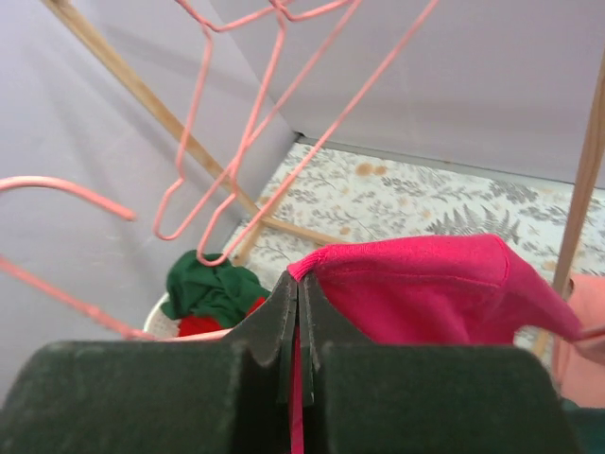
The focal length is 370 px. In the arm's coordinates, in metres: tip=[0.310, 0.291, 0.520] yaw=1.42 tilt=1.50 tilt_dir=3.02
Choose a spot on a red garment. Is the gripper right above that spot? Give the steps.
Red garment: pixel (460, 290)
Going straight down, the gripper lands at: (453, 431)
Offset right in the image ~ 0.058 m
Offset up in the image ~ 0.004 m
Image right, in the arm's axes = (cos(yaw), sin(yaw)) = (cos(1.42), sin(1.42)) = (0.150, 0.989)
Image up, in the arm's axes = (-sin(yaw), cos(yaw)) = (-0.989, 0.150)
Move = offset right * image right + offset up * image up = 0.058 * (0.150, 0.989) + 0.004 * (-0.989, 0.150) = (0.005, 0.058) m
New position = tip + move = (0.310, 0.291) + (0.005, 0.058) = (0.315, 0.349) m
Distance to move = sqrt(0.005**2 + 0.058**2) = 0.058 m
Lined up (within 0.02 m)? 0.058 >= 0.02, so no
